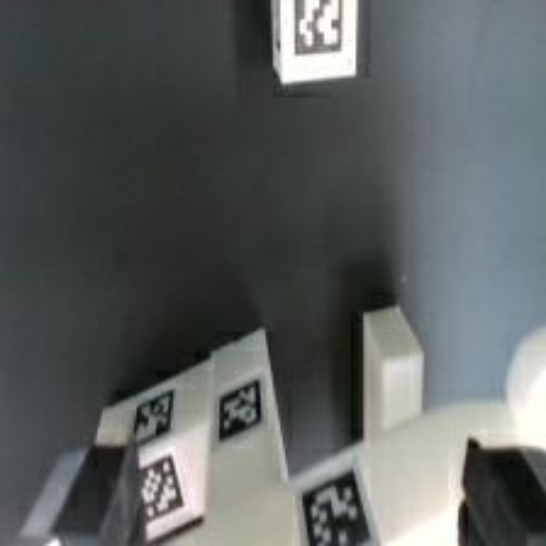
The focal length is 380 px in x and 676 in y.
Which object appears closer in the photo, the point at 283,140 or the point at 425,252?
the point at 283,140

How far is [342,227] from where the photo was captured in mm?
205

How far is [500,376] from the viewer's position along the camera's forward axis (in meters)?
0.24

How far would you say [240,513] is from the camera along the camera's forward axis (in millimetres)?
143

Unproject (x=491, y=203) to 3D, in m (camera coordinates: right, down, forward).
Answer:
(0.118, -0.020, 0.213)

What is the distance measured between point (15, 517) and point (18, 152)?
12.2 cm

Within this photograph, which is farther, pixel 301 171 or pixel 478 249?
pixel 478 249

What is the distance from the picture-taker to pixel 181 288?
20.1cm

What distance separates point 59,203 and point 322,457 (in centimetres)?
16.4

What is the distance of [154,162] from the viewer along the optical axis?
186mm

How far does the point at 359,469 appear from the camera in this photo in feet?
0.46

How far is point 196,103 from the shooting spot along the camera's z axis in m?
0.18

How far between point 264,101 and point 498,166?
0.13 metres

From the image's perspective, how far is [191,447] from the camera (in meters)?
0.18

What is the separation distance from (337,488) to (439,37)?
0.438ft

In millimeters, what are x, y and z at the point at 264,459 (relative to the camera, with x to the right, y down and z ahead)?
(-5, 44, 159)

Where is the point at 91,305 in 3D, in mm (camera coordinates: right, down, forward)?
(-95, 11, 198)

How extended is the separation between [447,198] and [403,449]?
10.1cm

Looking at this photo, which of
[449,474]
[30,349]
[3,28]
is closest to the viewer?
[449,474]

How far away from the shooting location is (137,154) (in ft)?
0.60

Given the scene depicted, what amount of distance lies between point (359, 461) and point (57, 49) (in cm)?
16.1

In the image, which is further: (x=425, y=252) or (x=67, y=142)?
(x=425, y=252)

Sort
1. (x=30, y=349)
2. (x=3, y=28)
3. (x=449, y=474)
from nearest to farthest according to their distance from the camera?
(x=449, y=474)
(x=3, y=28)
(x=30, y=349)
